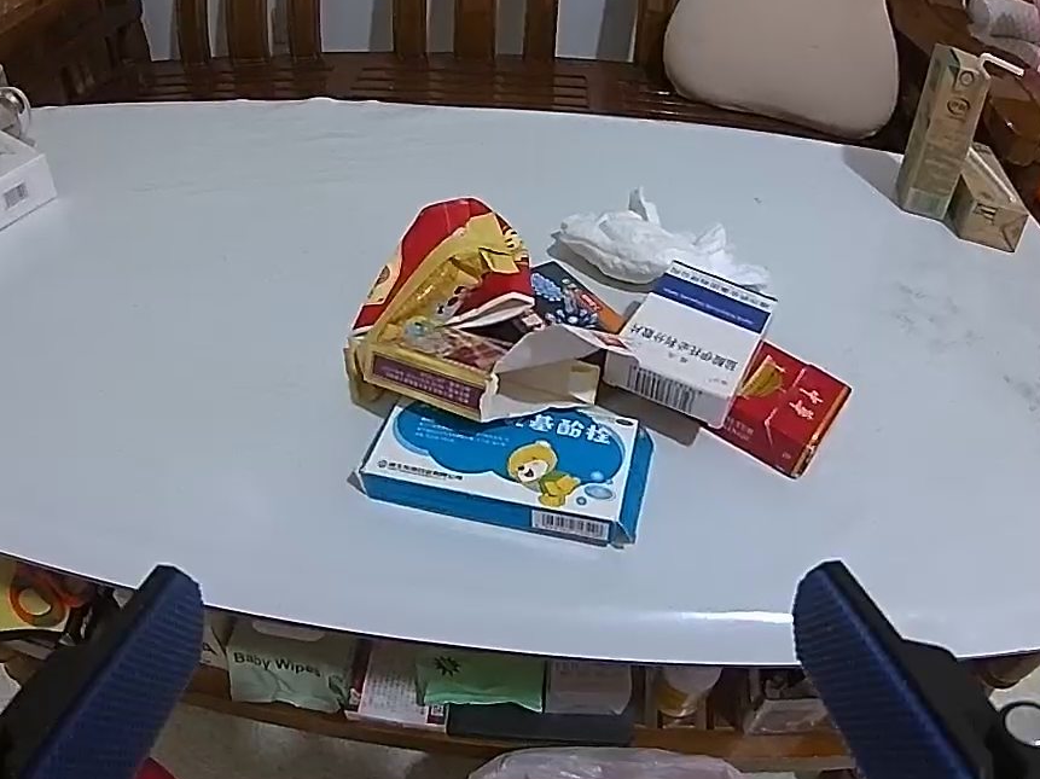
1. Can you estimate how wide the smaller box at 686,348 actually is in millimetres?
About 60 millimetres
